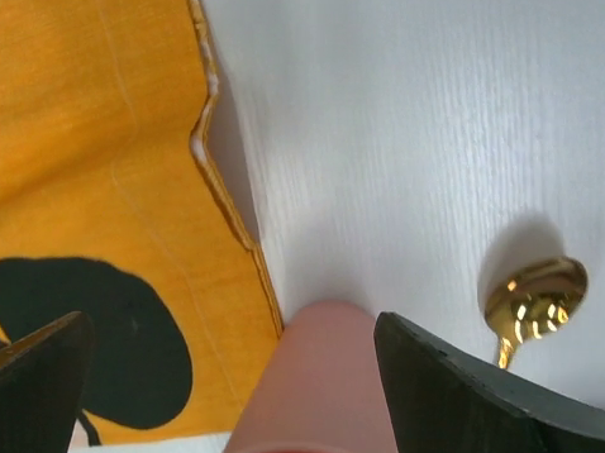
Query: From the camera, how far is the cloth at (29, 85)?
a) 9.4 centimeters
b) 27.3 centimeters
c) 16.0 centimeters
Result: b)
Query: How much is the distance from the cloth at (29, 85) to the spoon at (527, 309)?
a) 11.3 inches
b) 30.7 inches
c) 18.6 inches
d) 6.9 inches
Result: a)
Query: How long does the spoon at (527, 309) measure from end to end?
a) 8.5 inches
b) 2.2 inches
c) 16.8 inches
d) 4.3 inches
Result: b)
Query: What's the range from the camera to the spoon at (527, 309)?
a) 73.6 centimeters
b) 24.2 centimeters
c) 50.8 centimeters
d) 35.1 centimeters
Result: b)
